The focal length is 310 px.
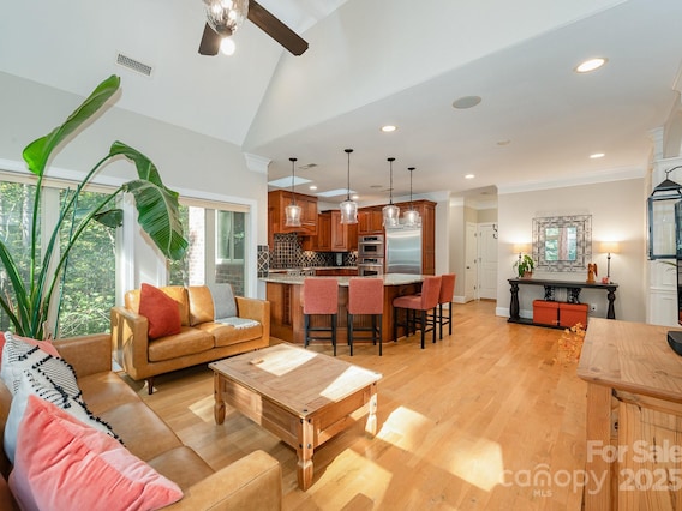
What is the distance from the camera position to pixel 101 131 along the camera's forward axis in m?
3.05

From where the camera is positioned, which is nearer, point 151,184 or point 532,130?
point 151,184

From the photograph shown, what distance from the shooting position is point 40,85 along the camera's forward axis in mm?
2675

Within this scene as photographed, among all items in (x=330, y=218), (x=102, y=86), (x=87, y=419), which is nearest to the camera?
(x=87, y=419)

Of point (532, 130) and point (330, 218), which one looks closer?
point (532, 130)

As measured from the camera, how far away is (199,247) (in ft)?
13.5

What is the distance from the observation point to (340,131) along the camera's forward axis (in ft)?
11.6

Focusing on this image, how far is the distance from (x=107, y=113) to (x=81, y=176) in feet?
2.41

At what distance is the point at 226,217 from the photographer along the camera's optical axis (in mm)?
4439

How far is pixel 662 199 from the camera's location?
7.39ft

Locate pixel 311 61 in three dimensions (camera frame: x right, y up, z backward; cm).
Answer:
(-32, 203, -319)

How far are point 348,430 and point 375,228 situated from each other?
229 inches

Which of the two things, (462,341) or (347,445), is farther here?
(462,341)

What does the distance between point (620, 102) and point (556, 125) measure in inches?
21.0

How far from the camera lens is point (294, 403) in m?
1.69

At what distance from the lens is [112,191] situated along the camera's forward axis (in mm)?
3181

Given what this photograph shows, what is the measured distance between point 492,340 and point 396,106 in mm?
3622

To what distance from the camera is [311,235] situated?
7289 mm

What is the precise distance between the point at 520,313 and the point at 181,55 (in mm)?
6726

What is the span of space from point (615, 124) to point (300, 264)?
231 inches

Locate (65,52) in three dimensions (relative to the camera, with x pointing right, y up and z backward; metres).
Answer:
(-2.46, 1.81, -2.61)

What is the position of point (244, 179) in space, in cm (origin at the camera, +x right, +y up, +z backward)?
(-143, 112, -441)

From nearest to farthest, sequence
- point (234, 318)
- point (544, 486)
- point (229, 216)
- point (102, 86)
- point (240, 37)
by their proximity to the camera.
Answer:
point (544, 486), point (102, 86), point (240, 37), point (234, 318), point (229, 216)
